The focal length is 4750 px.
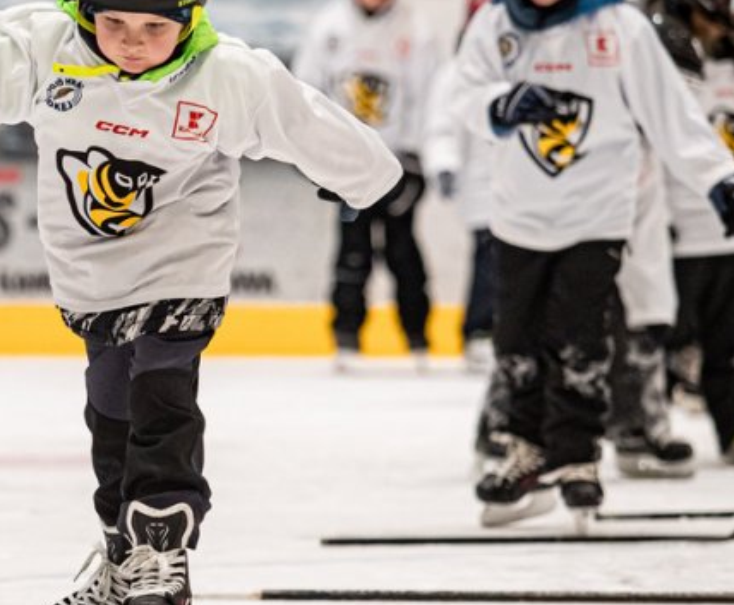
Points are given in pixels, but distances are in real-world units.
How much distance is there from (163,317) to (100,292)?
12 centimetres

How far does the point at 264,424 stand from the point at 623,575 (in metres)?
6.21

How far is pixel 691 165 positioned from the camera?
980 cm

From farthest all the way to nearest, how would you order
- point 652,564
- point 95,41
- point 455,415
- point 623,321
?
1. point 455,415
2. point 623,321
3. point 652,564
4. point 95,41

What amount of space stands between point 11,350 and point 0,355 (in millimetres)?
143

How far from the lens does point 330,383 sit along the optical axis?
59.4 ft

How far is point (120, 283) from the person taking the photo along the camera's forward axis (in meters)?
6.97

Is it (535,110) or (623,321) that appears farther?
(623,321)

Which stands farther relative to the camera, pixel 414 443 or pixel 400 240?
pixel 400 240

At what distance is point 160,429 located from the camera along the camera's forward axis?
22.4 ft

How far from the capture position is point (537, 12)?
1022 centimetres

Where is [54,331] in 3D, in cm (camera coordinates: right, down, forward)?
(-137, 13, 2071)

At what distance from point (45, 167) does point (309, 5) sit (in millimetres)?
13495

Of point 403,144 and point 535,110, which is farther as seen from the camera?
point 403,144

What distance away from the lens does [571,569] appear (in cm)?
887

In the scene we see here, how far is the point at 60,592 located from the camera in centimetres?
830

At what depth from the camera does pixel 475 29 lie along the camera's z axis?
10513mm

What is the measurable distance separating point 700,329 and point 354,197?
5887 millimetres

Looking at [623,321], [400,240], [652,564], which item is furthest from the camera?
[400,240]

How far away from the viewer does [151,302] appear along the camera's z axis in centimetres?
694

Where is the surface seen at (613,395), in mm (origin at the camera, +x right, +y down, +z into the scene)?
(652, 245, 12575)

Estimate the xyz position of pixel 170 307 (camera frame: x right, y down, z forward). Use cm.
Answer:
(-29, 1, 693)

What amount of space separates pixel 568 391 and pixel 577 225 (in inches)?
13.9
